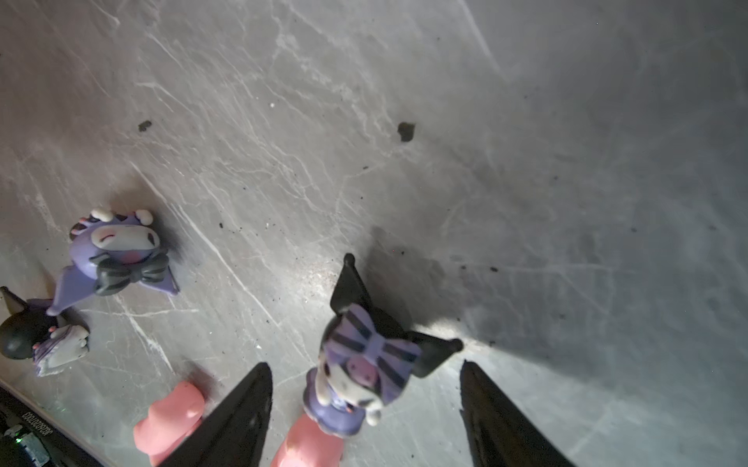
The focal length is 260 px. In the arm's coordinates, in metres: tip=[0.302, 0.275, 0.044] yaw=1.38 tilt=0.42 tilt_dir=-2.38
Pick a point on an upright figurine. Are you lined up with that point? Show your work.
Upright figurine: at (365, 372)
Spot straight below the gripper: (362, 375)
Error right in the picture ~ 0.003 m
Error up in the picture ~ 0.008 m
Picture right, in the arm's axes = (cos(yaw), sin(yaw)) = (cos(1.38), sin(1.38)) = (0.190, 0.982)
Picture up, in the arm's axes = (-sin(yaw), cos(yaw)) = (-0.982, 0.190)
Move = error right * picture right + error up * picture up = 0.003 * (0.190, 0.982) + 0.008 * (-0.982, 0.190) = (-0.007, 0.004) m
Target = tip + move = (0.302, 0.275) + (-0.007, 0.004) = (0.295, 0.279) m
Length of the move = sqrt((-0.007)**2 + 0.004**2) = 0.008 m
Lined up (within 0.02 m)? 0.008 < 0.02, so yes
